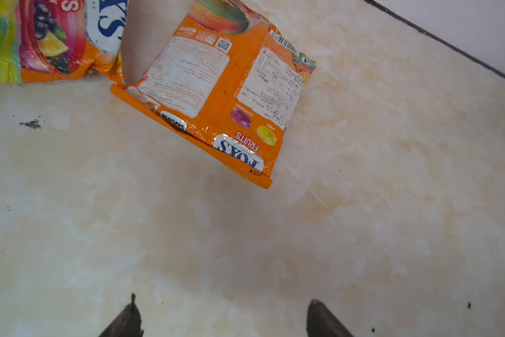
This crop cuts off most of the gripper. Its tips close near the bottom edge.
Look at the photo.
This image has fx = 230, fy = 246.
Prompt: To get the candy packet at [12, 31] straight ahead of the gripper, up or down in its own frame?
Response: up

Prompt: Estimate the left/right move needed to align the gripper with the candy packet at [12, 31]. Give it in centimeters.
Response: left: 14.0 centimeters

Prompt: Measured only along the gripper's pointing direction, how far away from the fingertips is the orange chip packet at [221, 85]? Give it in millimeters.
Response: 133 millimeters

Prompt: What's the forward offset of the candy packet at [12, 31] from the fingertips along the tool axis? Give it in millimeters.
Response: 124 millimeters

